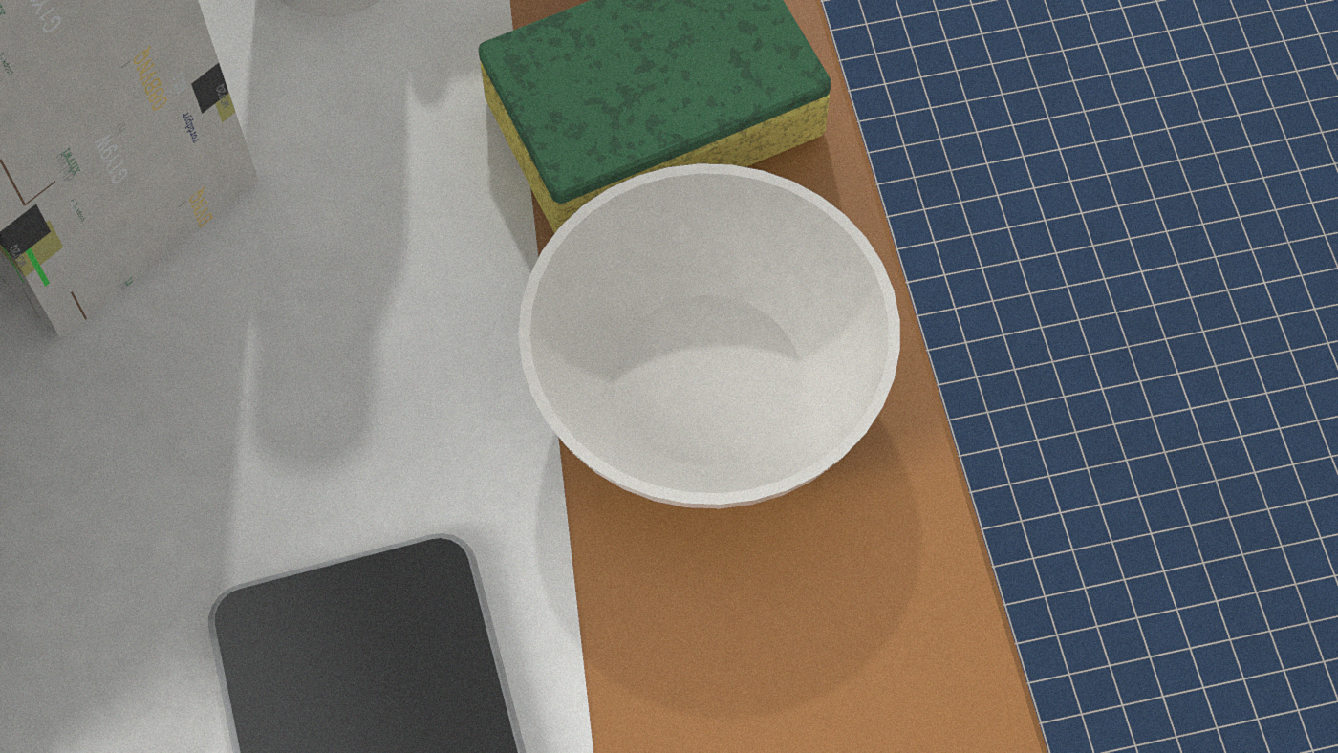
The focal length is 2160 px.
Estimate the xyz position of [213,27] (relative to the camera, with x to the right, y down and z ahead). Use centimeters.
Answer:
(-13.6, -10.4, 64.4)

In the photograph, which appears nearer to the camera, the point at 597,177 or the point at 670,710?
the point at 670,710

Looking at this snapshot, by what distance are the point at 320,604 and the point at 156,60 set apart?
14.4 cm

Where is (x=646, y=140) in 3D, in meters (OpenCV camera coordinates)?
(-0.006, -0.065, 0.594)

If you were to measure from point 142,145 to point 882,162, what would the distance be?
3.202ft

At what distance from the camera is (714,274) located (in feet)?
1.97

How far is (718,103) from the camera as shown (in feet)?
1.97

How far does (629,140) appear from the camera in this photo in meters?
0.59

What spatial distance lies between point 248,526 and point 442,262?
0.09 m

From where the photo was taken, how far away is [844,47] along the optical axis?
1.53 meters

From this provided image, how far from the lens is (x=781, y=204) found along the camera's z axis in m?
0.58

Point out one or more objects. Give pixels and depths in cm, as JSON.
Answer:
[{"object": "bowl", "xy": [709, 335], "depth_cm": 59.5}]

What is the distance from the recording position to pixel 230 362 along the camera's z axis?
0.60m

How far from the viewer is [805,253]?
0.59m

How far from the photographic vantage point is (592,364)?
1.924 ft

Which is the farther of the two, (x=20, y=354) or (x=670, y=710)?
(x=20, y=354)

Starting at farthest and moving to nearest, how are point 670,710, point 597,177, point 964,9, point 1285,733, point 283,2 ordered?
point 964,9, point 1285,733, point 283,2, point 597,177, point 670,710

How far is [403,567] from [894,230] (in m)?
0.95
